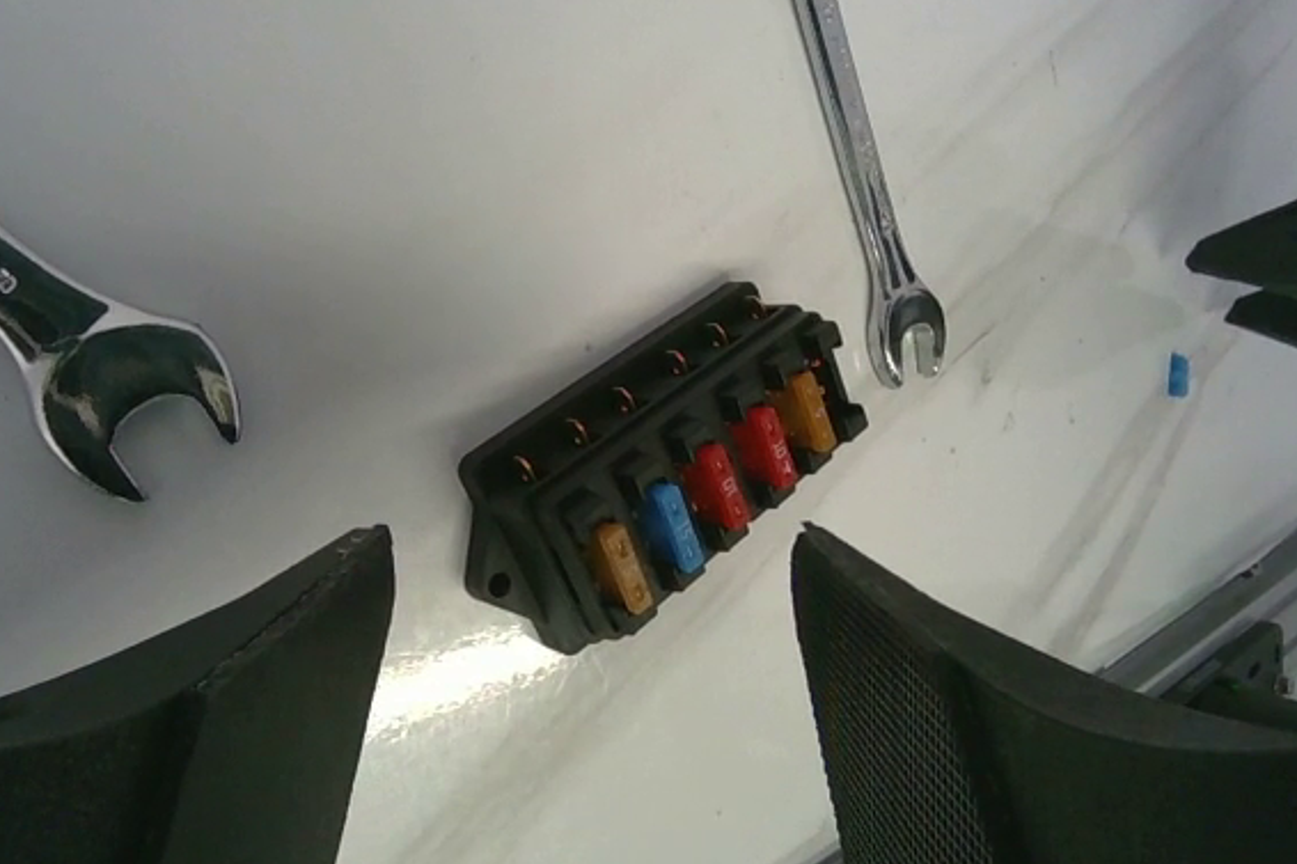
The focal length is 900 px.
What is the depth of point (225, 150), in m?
0.162
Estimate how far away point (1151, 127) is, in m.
0.382
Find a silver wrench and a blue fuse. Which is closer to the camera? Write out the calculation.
Silver wrench: at (869, 195), depth ≈ 26.7 cm
Blue fuse: at (670, 528), depth ≈ 18.4 cm
Depths: 18.4 < 26.7
Answer: blue fuse
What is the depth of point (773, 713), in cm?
26.0
